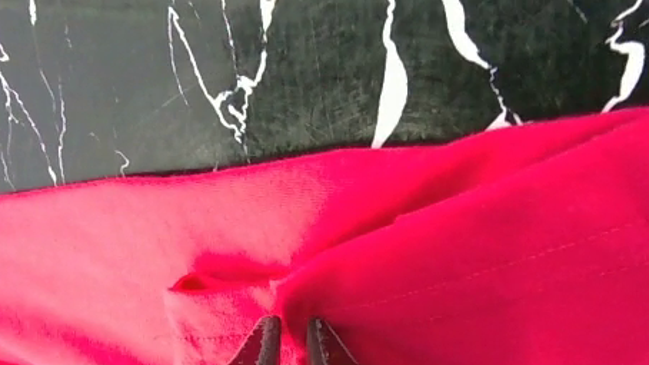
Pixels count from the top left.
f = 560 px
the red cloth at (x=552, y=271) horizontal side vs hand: Right.
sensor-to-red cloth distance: 0.116 meters.
